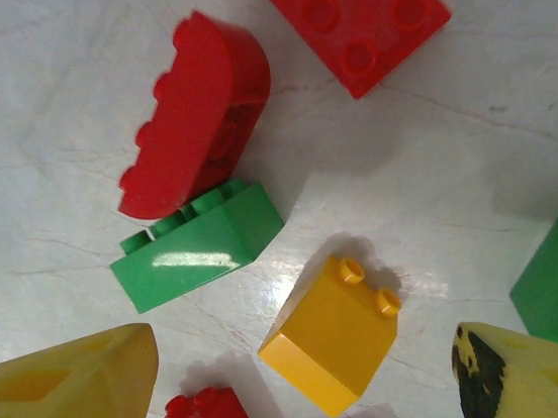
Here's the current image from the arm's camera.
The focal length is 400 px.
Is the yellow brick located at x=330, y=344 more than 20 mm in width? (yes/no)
yes

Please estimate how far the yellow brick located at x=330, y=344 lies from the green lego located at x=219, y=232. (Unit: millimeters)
48

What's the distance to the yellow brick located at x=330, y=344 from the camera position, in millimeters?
121

